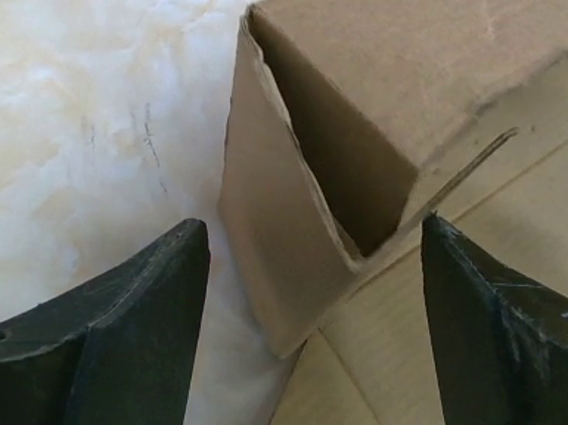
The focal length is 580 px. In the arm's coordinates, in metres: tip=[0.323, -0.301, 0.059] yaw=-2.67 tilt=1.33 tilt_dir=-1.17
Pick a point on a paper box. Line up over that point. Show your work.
Paper box: pixel (449, 37)
Where the gripper would land: (312, 231)
Offset right in the picture ≈ 0.012 m
Offset up in the picture ≈ 0.020 m
Picture right, in the arm's axes = (cos(yaw), sin(yaw)) = (cos(-2.67), sin(-2.67)) = (-0.891, -0.454)
Picture up, in the arm's axes = (-sin(yaw), cos(yaw)) = (0.454, -0.891)
Move = offset right × picture right + offset up × picture up = 0.012 × (-0.891, -0.454) + 0.020 × (0.454, -0.891) = (-0.002, -0.023) m
New position = tip + move = (0.323, -0.301) + (-0.002, -0.023) = (0.321, -0.324) m
Distance to move = √((-0.002)² + (-0.023)²) = 0.023 m
Already lined up (within 0.02 m)? 0.023 ≥ 0.02, so no
